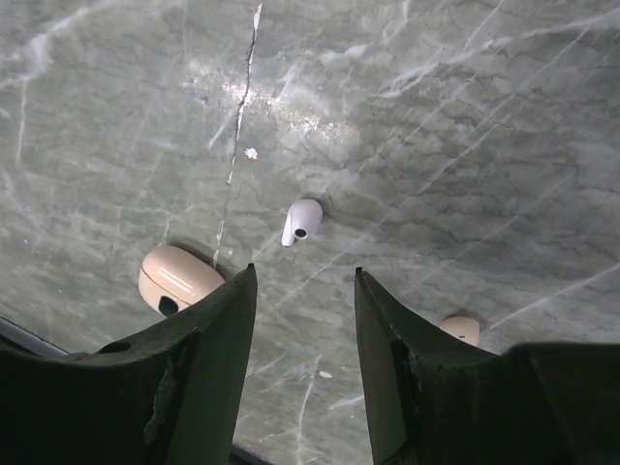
1. When you look at this picture and think about how far things are from the camera, which would you say is nearer, the surface at x=575, y=295 or the surface at x=165, y=393?
The surface at x=165, y=393.
2. Give the 3D distance separating the surface at x=339, y=341 and the surface at x=458, y=49.
157 mm.
3. Is the surface at x=366, y=154 nearer the camera than the surface at x=458, y=49, or is it the reverse?
The surface at x=458, y=49.
4. Along the viewing direction, how far away is the surface at x=315, y=71?
150 mm.
5. How far from the camera would you say the surface at x=339, y=341 is?
218 mm.
6. What's the distance from my viewpoint to the surface at x=193, y=171?
194 mm.
